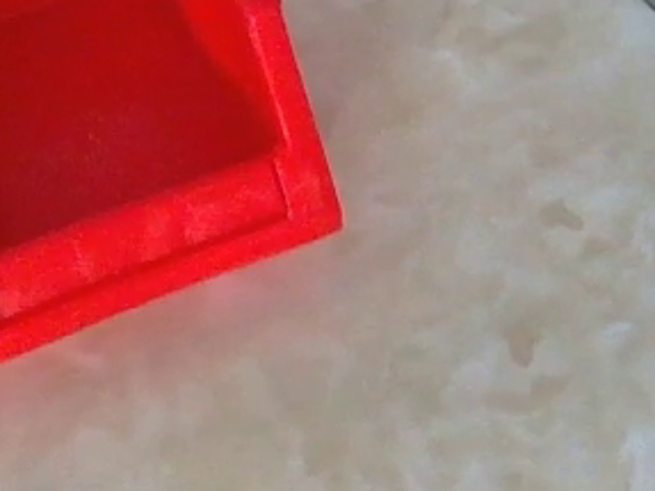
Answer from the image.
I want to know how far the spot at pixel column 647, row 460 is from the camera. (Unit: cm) 24.9
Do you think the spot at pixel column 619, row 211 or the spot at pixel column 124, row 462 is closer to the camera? spot at pixel column 124, row 462
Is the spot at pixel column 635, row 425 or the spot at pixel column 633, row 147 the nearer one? spot at pixel column 635, row 425
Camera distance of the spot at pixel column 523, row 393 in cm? 26.2
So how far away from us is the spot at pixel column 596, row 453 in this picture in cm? 25.1
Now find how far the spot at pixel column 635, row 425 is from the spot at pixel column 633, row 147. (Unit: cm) 10.0
